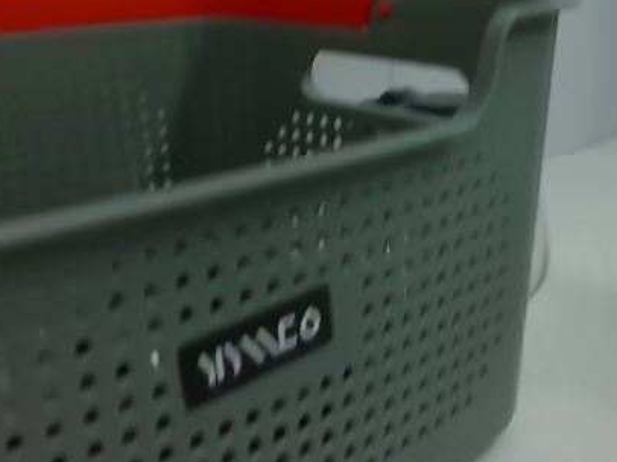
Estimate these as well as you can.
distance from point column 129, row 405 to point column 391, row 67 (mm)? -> Between point column 129, row 405 and point column 391, row 67, the distance is 509 millimeters.
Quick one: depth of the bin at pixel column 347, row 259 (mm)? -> Seen from the camera, the bin at pixel column 347, row 259 lies at a depth of 299 millimeters.
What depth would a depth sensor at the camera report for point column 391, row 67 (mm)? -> Point column 391, row 67 sits 716 millimeters from the camera.
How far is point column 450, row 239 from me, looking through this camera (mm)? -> Looking through the camera, point column 450, row 239 is about 336 millimeters away.
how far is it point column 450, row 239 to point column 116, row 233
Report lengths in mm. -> The distance of point column 450, row 239 from point column 116, row 233 is about 144 millimeters.
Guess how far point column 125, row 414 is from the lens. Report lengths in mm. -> The camera sees point column 125, row 414 at a depth of 251 millimeters.
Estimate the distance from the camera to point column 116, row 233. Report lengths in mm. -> The distance from the camera to point column 116, row 233 comes out to 232 millimeters.
